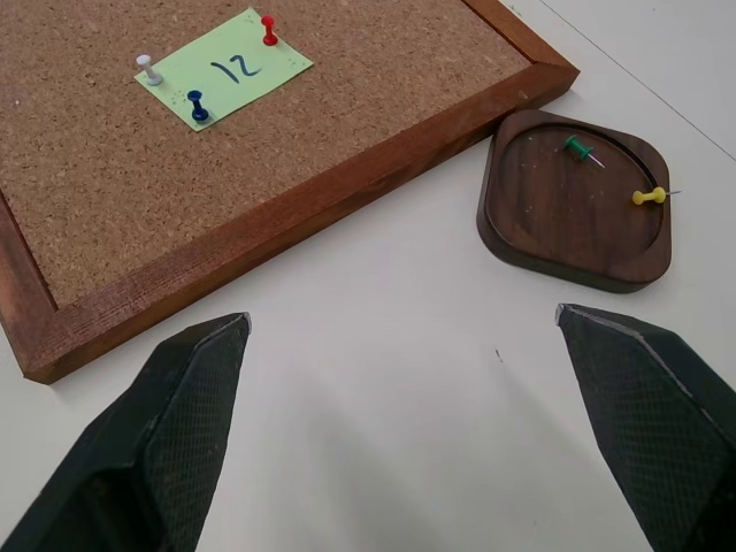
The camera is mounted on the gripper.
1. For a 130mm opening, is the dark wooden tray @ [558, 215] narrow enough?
Yes.
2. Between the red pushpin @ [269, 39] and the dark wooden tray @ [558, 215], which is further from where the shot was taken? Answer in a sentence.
Comparing how far the dark wooden tray @ [558, 215] and the red pushpin @ [269, 39] are from the camera, the farther is the red pushpin.
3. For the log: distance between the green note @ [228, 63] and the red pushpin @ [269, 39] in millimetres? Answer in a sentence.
The estimated distance from the red pushpin @ [269, 39] to the green note @ [228, 63] is 26mm.
